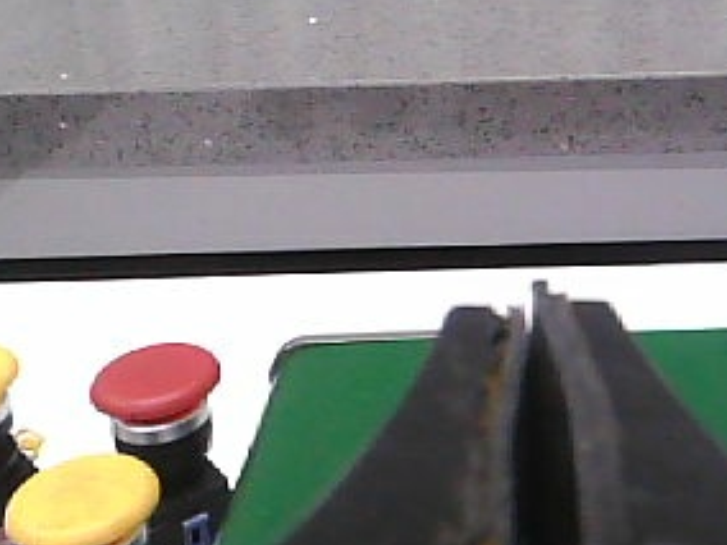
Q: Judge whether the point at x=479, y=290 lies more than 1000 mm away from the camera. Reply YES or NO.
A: NO
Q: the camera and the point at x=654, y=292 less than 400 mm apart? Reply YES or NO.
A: NO
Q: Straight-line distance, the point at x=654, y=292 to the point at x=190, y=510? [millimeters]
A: About 250 mm
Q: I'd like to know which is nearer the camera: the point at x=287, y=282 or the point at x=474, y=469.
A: The point at x=474, y=469
